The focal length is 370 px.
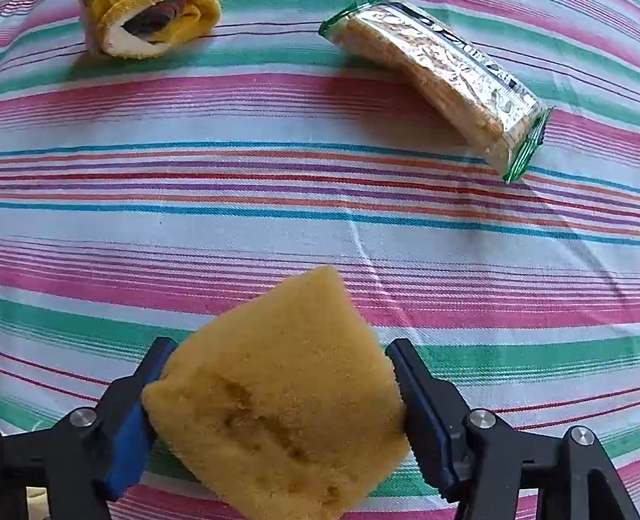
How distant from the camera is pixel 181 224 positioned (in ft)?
0.449

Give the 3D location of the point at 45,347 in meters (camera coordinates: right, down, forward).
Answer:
(-0.114, 0.039, 0.122)

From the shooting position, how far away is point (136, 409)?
77mm

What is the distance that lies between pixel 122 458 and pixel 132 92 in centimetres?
16.2

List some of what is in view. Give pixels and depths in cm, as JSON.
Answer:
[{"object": "yellow rolled sock", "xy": [146, 6], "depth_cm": 12.7}, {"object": "yellow sponge", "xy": [277, 402], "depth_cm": 8.4}, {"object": "wrapped cracker pack", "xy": [438, 82], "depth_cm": 12.9}]

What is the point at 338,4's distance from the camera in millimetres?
169

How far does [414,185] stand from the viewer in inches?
5.67

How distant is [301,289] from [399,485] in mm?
85

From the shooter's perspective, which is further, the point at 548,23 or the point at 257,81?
the point at 548,23

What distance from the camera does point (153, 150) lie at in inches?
5.69

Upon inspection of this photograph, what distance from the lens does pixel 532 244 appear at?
13.9cm

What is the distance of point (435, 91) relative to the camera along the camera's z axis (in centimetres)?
13.1

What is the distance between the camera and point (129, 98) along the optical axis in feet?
0.496

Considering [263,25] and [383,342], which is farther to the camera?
[263,25]

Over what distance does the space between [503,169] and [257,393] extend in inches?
4.55

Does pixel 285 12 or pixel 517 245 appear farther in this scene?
pixel 285 12

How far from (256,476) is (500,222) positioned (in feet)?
0.422

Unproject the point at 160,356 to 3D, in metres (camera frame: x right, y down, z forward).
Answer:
(-0.044, 0.028, 0.095)
